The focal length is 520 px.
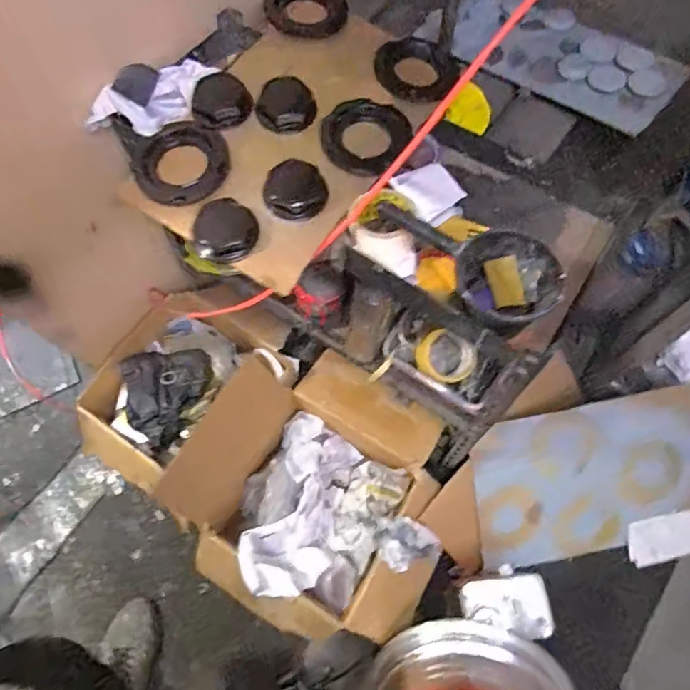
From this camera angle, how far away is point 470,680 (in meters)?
0.870

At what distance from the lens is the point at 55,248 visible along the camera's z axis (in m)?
1.032

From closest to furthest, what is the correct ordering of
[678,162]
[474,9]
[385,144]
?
[385,144]
[678,162]
[474,9]

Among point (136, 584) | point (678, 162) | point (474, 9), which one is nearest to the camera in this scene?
point (678, 162)

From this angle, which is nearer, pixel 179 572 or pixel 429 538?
pixel 429 538

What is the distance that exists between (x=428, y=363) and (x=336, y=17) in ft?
2.057

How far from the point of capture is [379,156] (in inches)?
31.27

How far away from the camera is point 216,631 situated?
114.6 centimetres

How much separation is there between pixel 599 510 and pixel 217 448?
88.6 cm

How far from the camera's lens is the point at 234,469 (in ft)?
3.676

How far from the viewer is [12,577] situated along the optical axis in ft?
4.010

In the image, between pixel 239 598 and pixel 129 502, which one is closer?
pixel 239 598

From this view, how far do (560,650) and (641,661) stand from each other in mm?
265

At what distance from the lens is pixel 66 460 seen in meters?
1.332

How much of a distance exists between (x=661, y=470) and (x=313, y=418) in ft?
2.614

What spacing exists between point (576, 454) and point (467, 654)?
1.631ft

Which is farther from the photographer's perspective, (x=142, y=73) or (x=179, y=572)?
(x=179, y=572)

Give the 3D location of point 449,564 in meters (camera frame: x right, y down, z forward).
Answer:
(0.242, 0.507, 1.198)

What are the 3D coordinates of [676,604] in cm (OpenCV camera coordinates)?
(81.0, 63.2, 126.3)

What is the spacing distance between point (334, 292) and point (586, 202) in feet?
1.443

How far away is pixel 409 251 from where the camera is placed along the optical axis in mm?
739

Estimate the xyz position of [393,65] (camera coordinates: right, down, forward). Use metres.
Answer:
(0.079, -0.456, 0.846)

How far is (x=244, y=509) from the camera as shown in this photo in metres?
1.179
